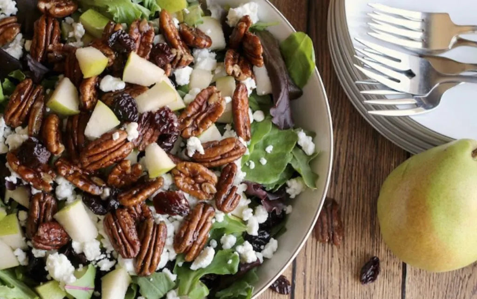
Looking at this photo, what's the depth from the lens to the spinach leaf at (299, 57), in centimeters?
It's about 47.6 centimeters away.
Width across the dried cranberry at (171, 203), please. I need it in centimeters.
About 1.3 centimeters across.
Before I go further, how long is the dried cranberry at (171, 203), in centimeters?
Roughly 2.0 centimeters.
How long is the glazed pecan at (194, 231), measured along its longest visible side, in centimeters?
Approximately 3.3 centimeters.
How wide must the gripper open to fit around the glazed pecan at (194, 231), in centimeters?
About 1.6 centimeters.
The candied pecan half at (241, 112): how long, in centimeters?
Approximately 3.1 centimeters.
